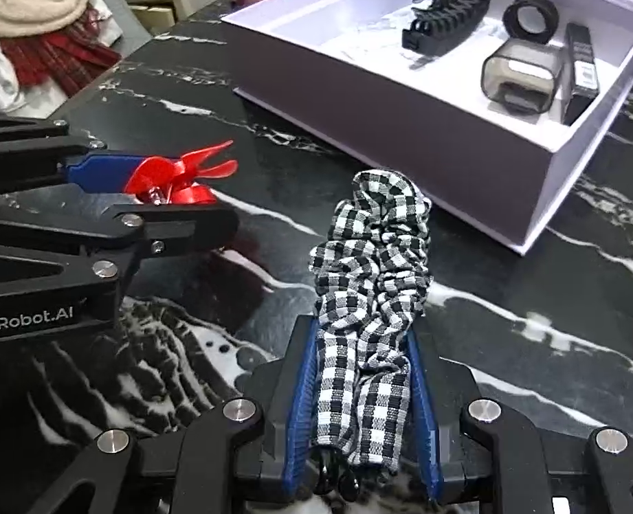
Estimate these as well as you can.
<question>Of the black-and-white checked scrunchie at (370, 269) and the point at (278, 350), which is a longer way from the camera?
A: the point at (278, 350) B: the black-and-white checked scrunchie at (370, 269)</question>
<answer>A</answer>
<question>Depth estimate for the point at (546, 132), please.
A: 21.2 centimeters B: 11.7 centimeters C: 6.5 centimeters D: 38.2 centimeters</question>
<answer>A</answer>
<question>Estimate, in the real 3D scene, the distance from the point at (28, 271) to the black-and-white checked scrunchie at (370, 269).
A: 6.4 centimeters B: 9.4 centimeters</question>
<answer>B</answer>
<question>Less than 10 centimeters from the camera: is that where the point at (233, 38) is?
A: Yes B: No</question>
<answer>B</answer>
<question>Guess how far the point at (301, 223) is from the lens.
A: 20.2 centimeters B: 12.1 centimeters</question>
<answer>A</answer>
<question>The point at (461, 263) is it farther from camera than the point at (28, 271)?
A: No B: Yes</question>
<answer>B</answer>
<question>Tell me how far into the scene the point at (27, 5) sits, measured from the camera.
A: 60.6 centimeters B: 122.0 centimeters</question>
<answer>A</answer>
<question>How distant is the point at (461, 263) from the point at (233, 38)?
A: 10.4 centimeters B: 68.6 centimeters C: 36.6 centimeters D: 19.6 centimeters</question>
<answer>D</answer>
